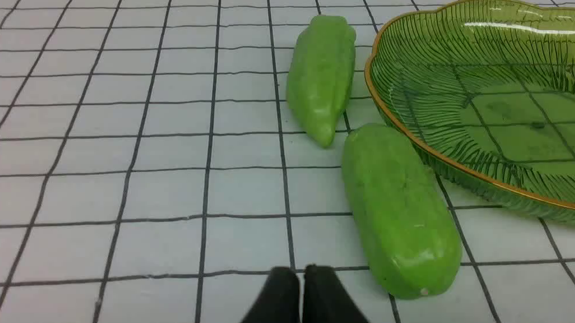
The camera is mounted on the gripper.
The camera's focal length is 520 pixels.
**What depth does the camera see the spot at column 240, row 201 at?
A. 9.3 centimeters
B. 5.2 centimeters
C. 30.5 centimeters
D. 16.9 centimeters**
C.

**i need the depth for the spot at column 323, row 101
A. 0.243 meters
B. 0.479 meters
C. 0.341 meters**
C.

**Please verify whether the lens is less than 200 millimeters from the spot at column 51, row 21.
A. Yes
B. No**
B.

